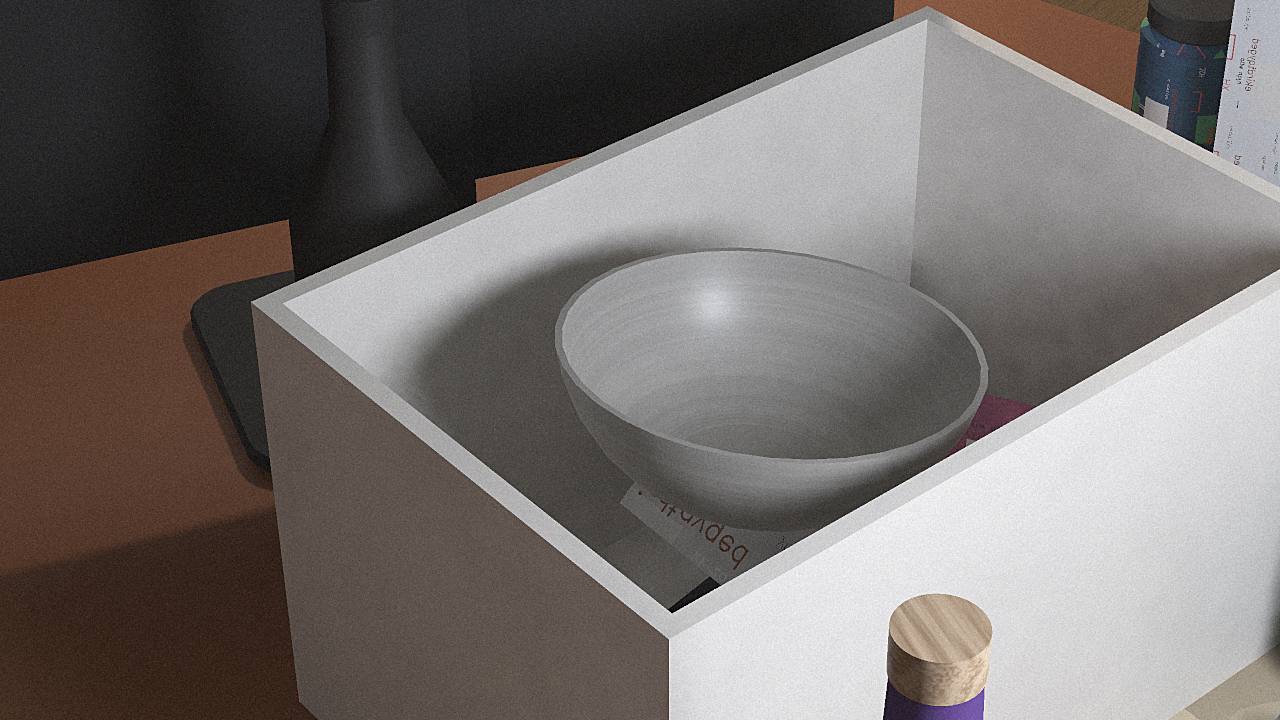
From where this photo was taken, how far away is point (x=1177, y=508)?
~105.2 cm
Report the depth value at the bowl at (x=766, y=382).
~109.3 cm
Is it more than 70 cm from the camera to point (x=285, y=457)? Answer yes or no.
Yes
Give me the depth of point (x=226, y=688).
~116.2 cm
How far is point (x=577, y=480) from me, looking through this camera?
~119.4 cm
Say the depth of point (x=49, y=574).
~122.6 cm
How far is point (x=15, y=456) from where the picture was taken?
~130.0 cm
